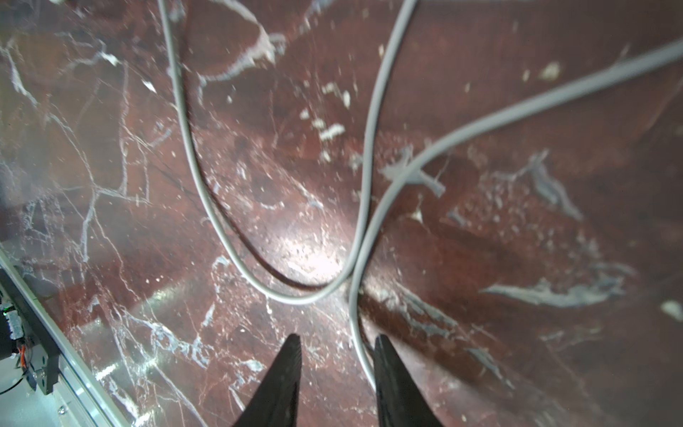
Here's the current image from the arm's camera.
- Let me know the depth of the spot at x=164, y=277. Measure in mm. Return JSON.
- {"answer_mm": 181}
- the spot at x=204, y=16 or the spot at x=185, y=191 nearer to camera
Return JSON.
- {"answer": "spot at x=204, y=16"}
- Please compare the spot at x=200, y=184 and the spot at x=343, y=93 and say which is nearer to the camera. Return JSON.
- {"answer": "spot at x=343, y=93"}
